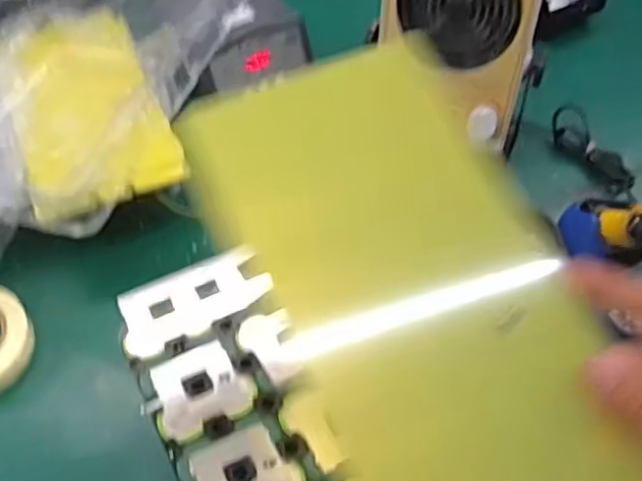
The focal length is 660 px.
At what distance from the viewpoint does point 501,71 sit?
2.074 ft

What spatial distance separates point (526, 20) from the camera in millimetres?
605

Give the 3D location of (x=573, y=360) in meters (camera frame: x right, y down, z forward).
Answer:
(0.116, 0.056, 0.295)

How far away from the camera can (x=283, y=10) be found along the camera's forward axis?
77.4 cm

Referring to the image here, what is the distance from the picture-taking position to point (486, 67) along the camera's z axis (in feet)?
2.092

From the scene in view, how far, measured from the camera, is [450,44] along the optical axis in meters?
0.639

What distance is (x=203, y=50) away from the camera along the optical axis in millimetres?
706

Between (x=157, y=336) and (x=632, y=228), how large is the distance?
1.330ft

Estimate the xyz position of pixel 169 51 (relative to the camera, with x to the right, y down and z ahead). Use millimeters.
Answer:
(-142, -173, 661)

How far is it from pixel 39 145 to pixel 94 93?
88 mm

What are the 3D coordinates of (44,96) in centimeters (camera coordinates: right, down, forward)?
(-27.5, -13.8, 69.5)

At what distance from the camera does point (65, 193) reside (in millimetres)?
595

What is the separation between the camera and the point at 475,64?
63.9cm

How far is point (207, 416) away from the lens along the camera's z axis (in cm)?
40.9
